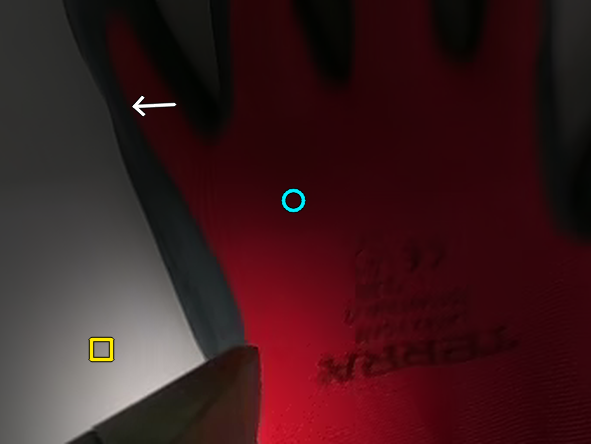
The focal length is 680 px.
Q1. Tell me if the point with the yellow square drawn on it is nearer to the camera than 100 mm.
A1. no

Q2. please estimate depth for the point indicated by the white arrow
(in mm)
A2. approximately 170 mm

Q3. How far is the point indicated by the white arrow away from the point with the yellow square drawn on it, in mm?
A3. approximately 72 mm

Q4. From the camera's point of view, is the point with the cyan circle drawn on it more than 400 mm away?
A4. no

